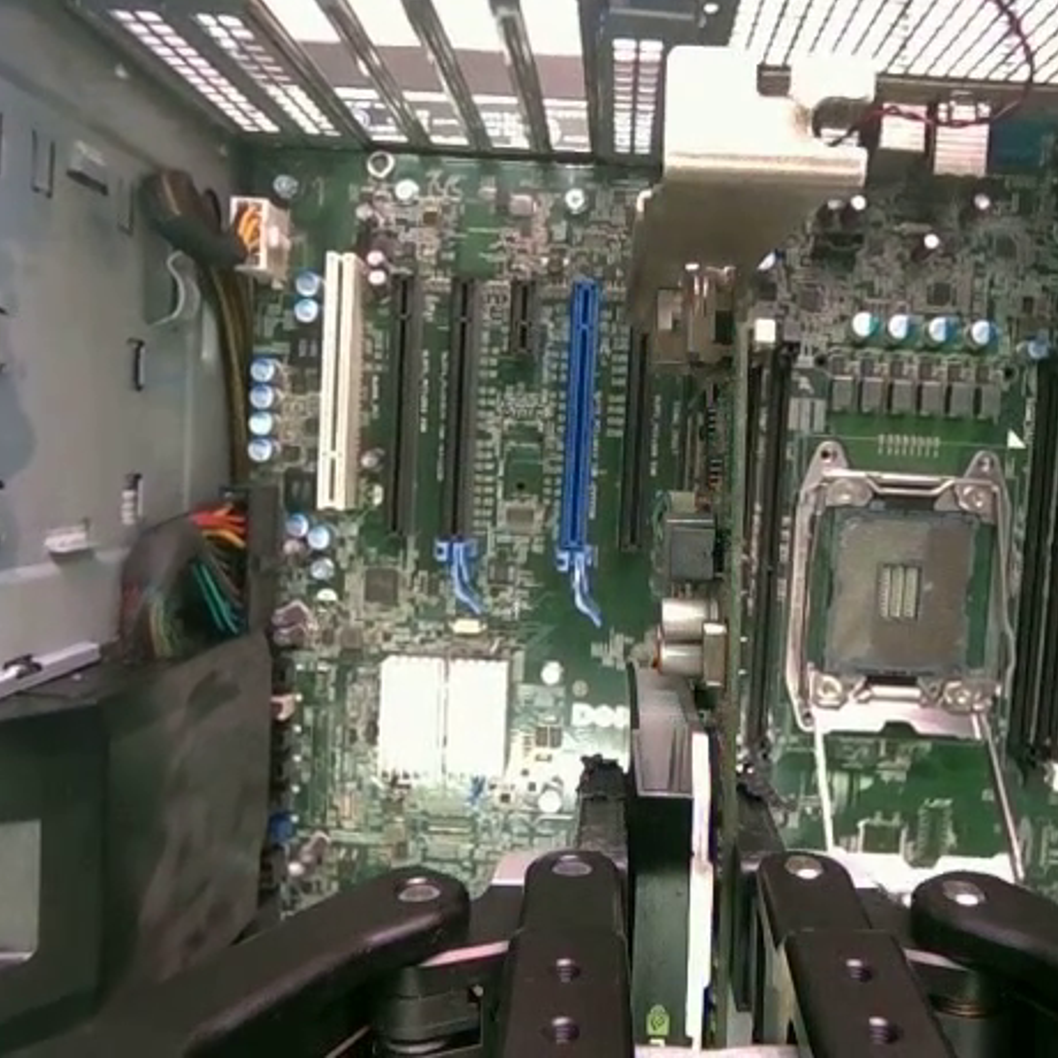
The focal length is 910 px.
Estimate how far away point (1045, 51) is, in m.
0.253
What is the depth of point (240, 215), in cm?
28.5
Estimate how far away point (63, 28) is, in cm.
21.6
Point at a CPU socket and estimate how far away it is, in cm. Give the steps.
Position in the image: (898, 638)
Endpoints: (895, 723), (907, 474)
Span in the image = sqrt((907 - 895)**2 + (723 - 474)**2) = 249 px
True span ~ 8.7 cm
Distance = focal length * true span / span in the image = 910 * 8.7 / 249 = 31.8 cm
